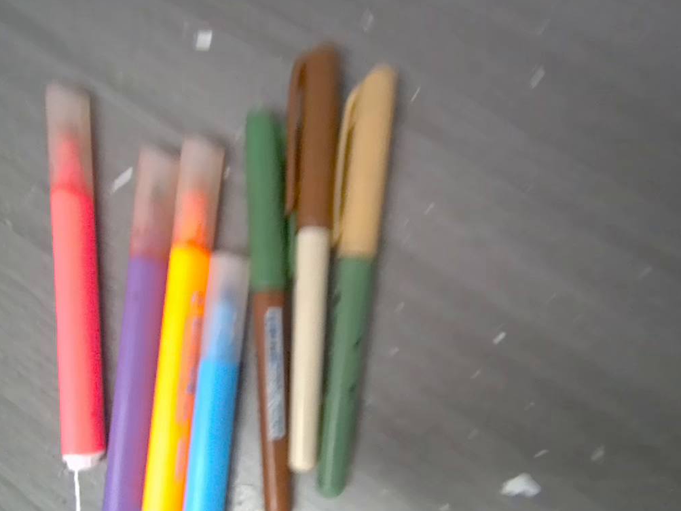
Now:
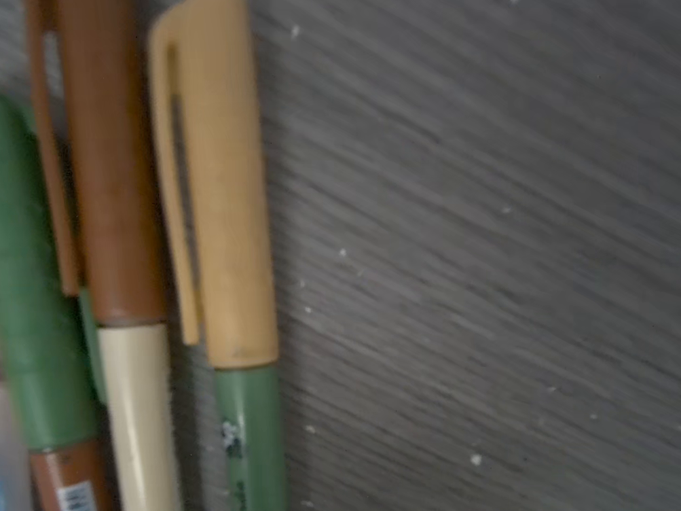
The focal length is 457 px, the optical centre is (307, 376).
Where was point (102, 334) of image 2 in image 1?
[299, 232]
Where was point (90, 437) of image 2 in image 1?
[284, 288]
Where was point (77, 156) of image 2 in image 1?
[303, 145]
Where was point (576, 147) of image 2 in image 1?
[574, 155]
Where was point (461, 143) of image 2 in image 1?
[503, 151]
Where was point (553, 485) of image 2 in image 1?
[550, 360]
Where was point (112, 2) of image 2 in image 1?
[330, 76]
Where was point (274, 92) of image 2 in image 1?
[401, 121]
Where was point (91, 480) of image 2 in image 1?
[281, 307]
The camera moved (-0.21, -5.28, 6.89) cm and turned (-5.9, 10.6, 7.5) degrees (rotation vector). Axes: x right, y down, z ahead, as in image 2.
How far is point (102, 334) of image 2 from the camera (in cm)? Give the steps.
In image 1: (299, 232)
Lens distortion: small, but non-square pixels can throw off triangulation
Depth by eye ~ 7.9 cm
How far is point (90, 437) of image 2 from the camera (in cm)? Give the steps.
In image 1: (284, 288)
Lens distortion: small
Without the rotation = (284, 288) rotated by (5.9, -10.6, -7.5) degrees = (181, 244)
Parallax in y = 244 - 437 = -193 px
Pixels from centre = 244 - 376 = -132 px
Depth = (focal length * move down - pixels from centre * move ahead) / parallax = (457 * (-5.28) - (-132) * 6.89) / (-193) = (-2412.96 - (-909.48)) / (-193) = -1503.48 / (-193) = 7.8 cm
